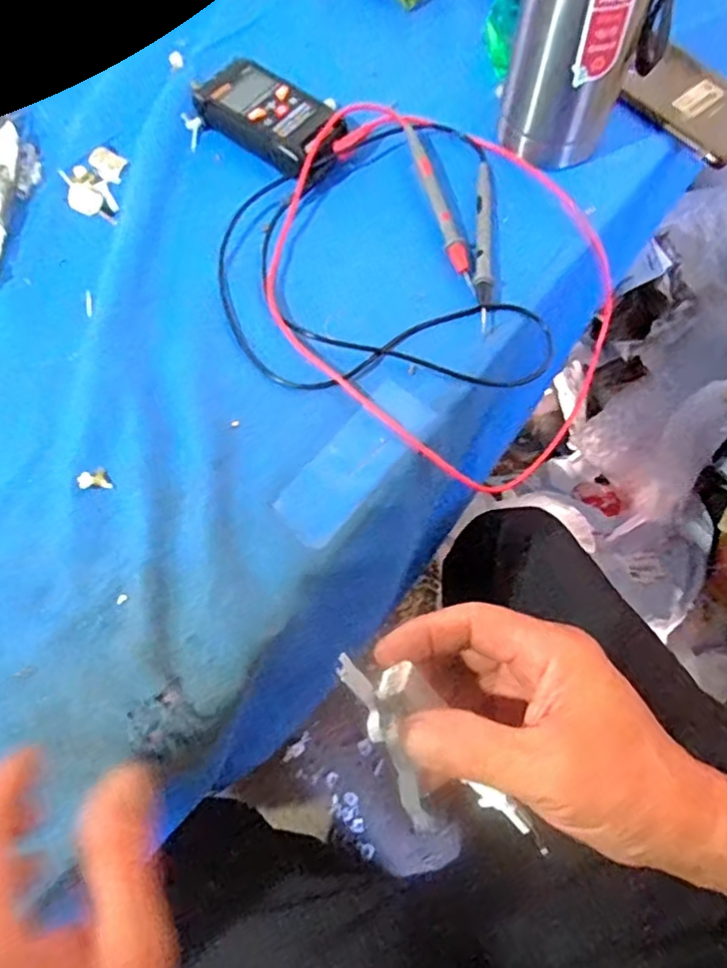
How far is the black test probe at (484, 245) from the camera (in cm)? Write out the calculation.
Endpoints: (484, 159), (483, 330)
True span: about 12.1 cm
Apparent span = sqrt((484 - 483)^2 + (330 - 159)^2) = 171 px
Focal length: about 650 px
Depth = focal length * true span / apparent span = 650 * 12.1 / 171 = 46.0 cm
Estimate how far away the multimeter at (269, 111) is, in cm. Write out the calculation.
Endpoints: (204, 81), (331, 159)
True span: about 11.2 cm
Apparent span = sqrt((331 - 204)^2 + (159 - 81)^2) = 149 px
Depth = focal length * true span / apparent span = 650 * 11.2 / 149 = 48.9 cm
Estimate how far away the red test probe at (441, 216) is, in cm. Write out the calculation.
Endpoints: (408, 124), (473, 291)
True span: about 12.8 cm
Apparent span = sqrt((473 - 408)^2 + (291 - 124)^2) = 179 px
Depth = focal length * true span / apparent span = 650 * 12.8 / 179 = 46.5 cm
